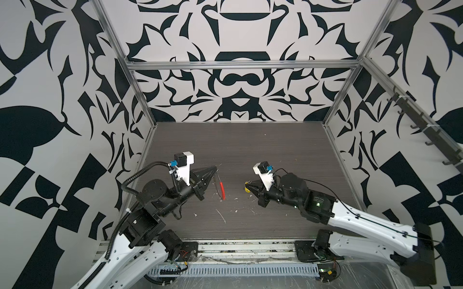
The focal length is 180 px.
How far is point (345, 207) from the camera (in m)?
0.500
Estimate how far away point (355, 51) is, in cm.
92.1
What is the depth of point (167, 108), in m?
1.192
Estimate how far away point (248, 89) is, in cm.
108.5
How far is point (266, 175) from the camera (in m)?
0.597
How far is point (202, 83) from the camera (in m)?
1.050
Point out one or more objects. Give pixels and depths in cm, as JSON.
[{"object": "aluminium base rail", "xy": [212, 252], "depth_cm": 76.3}, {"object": "white slotted cable duct", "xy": [302, 269], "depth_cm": 71.6}]
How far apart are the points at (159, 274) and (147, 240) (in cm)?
35.0
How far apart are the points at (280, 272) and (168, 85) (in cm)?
106.1
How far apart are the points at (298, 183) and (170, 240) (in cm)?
49.6
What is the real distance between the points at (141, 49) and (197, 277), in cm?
104.9
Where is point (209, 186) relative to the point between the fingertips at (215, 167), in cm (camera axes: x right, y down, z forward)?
-1.7, 5.8, -2.0
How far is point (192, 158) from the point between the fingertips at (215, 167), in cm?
10.6
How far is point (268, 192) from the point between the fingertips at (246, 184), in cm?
10.9
